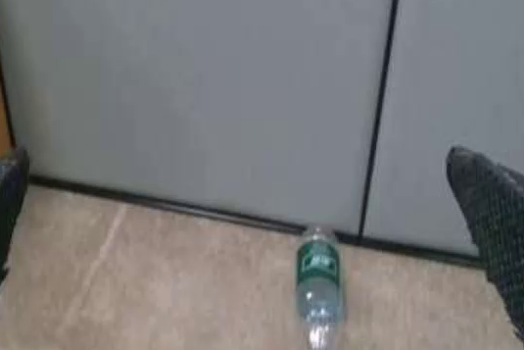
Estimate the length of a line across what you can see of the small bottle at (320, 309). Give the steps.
Actual span ≈ 5.0 cm
Opposite edges: (298, 311), (342, 309)
Span in the image = √((342 - 298)² + (311 - 309)²) = 44 px
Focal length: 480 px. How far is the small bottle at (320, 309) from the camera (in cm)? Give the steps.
Distance from the camera = focal length × actual span / span in the image = 480 × 5.0 / 44 = 54.5 cm
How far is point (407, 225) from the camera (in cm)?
66.0
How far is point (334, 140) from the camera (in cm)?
63.8
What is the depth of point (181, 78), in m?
0.665
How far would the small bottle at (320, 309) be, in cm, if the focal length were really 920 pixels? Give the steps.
Distance from the camera = focal length × actual span / span in the image = 920 × 5.0 / 44 = 104.5 cm
